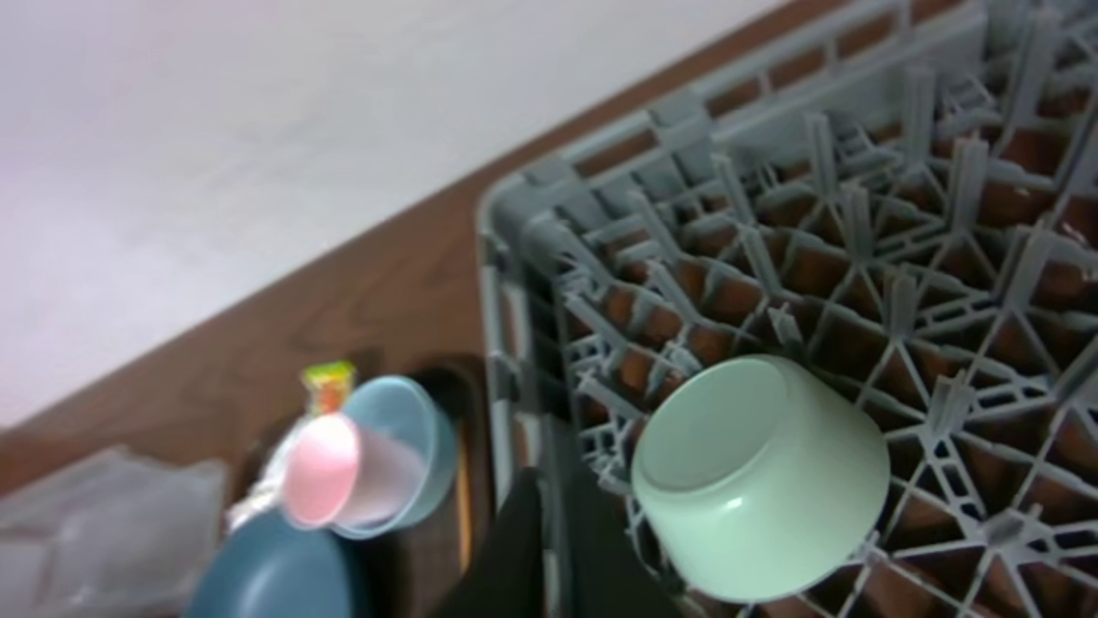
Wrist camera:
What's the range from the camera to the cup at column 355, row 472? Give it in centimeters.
37.0 cm
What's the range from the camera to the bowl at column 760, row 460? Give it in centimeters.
24.3 cm
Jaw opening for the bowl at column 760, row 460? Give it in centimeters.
10.5 cm
